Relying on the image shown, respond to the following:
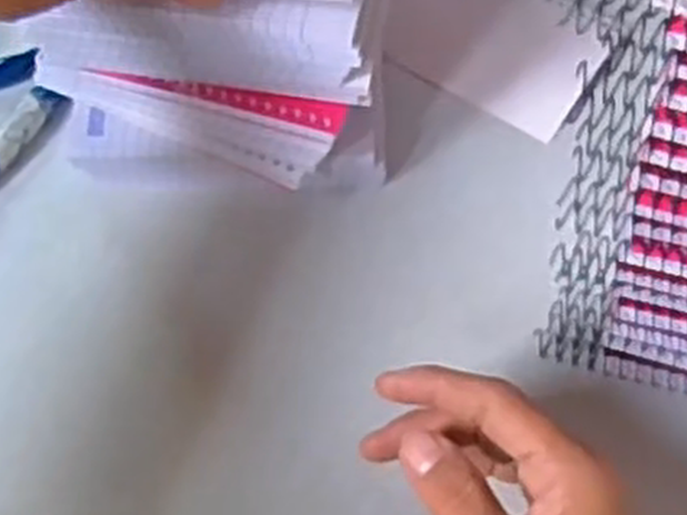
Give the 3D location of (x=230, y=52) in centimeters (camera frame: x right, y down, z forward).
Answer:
(-4.3, -7.9, 40.2)

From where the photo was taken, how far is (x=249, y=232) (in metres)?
0.45

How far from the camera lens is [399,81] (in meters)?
0.50

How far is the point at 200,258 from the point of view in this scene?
0.45 metres

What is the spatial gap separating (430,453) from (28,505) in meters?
0.16

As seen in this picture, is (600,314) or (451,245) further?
(451,245)

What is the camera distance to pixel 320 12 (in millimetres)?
379

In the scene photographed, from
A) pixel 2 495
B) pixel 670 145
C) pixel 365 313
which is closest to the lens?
pixel 670 145

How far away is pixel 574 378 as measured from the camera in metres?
0.42

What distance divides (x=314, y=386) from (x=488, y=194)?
0.394 feet

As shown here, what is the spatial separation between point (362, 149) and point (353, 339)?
8.2cm

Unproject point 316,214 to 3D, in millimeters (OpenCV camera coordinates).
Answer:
(-12, -19, 462)

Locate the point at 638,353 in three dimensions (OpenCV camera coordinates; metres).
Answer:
(0.113, 0.037, 0.404)

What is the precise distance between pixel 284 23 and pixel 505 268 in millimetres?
143

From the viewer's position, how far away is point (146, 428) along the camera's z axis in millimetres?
409

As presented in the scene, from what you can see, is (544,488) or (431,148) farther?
(431,148)

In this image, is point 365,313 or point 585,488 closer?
point 585,488

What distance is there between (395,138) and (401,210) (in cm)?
3.8

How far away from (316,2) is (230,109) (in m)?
0.07

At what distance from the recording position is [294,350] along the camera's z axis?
426mm

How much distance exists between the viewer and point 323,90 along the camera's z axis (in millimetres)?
412

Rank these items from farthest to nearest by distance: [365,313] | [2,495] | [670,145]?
[365,313] → [2,495] → [670,145]

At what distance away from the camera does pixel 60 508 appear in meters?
0.39
